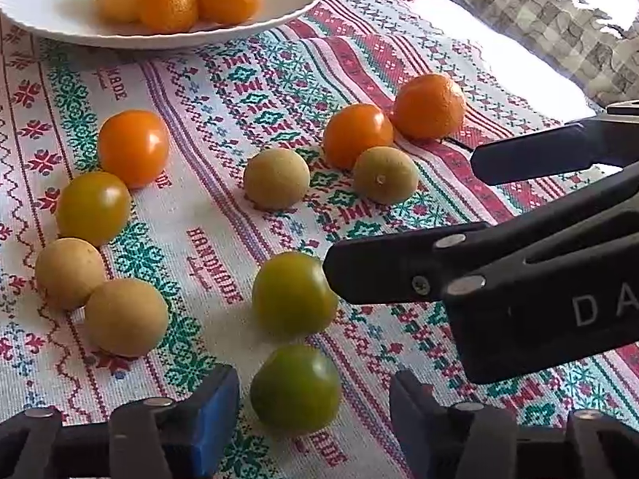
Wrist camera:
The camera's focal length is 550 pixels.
To drag the green tomato at pixel (295,303) across to the green fruit at pixel (295,392), does it go up or down in the image?
Down
Is the width of the green fruit at pixel (295,392) over 14 millimetres? True or false?
True
